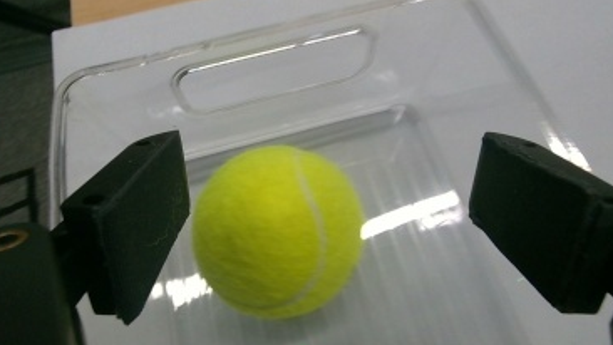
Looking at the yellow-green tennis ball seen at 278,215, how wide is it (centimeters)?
5.9 cm
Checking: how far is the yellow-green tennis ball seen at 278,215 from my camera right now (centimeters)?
11.8 cm
